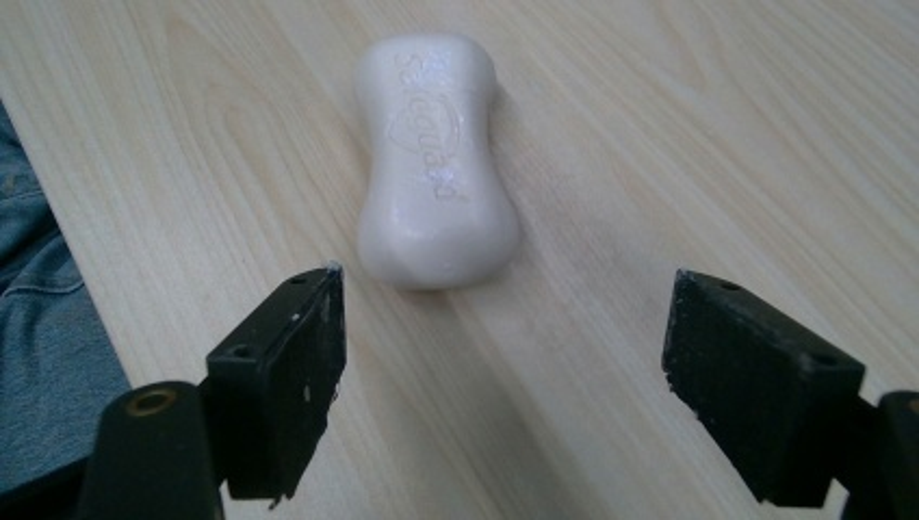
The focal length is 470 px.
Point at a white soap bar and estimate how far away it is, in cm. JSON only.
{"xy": [438, 235], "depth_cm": 14.1}
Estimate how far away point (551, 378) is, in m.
0.159
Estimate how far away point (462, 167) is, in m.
0.145
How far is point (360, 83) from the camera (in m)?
0.161
